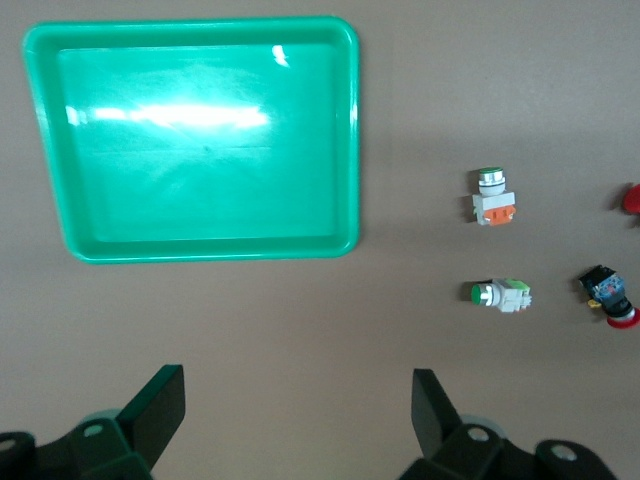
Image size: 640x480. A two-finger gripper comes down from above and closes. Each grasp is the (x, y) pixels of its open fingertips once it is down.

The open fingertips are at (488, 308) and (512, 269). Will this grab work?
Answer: Yes

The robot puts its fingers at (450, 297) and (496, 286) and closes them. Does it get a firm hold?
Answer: No

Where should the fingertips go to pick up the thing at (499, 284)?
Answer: [[492, 310], [497, 273]]

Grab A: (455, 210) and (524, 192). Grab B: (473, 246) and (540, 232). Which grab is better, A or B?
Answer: A

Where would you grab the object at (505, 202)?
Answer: [[465, 198], [515, 191]]

